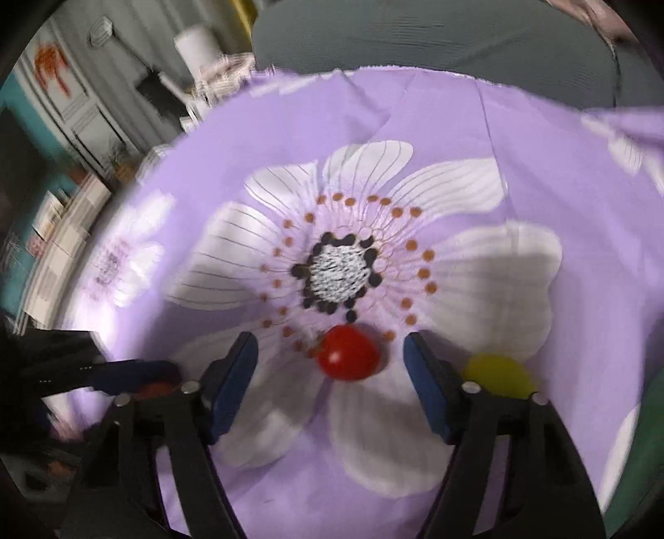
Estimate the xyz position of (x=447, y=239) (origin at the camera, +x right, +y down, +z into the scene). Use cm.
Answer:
(5.7, -1.6, 11.8)

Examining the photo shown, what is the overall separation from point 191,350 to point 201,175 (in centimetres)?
21.8

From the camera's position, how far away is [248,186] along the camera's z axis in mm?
174

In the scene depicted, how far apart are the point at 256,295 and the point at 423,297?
3.89 inches

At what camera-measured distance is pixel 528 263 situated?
0.326 ft

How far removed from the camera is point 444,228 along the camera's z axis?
12.0cm

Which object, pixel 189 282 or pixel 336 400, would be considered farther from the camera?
pixel 189 282

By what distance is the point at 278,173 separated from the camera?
0.607 feet

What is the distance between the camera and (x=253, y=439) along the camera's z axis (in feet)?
0.38

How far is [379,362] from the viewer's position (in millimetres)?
123

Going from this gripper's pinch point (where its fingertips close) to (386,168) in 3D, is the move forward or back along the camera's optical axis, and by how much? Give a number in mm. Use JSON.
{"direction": "forward", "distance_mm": 29}

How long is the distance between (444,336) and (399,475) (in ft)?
0.24

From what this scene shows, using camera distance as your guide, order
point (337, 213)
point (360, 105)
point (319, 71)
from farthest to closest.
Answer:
point (319, 71) → point (360, 105) → point (337, 213)

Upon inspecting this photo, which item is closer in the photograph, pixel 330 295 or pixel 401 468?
pixel 401 468

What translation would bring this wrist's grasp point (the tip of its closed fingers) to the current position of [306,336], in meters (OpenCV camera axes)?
(-0.016, -0.001, 0.009)

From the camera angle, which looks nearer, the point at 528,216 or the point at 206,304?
the point at 528,216

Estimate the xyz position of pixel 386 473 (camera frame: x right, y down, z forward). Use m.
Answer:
(0.026, 0.098, 0.093)

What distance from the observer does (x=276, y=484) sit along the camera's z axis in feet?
0.33

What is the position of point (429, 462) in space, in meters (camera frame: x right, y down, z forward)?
(0.046, 0.091, 0.090)

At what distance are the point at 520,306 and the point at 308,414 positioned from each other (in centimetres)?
12.1

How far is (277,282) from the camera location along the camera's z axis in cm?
15.1

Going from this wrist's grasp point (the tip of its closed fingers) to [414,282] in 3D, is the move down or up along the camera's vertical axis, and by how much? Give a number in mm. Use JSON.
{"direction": "up", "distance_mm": 31}

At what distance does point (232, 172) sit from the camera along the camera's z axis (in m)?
0.24

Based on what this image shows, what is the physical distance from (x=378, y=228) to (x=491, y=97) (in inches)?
10.72

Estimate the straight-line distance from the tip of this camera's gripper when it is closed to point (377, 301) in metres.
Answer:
0.03

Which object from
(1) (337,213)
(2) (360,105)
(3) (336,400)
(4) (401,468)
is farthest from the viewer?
(2) (360,105)

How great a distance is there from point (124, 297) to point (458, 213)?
295 mm
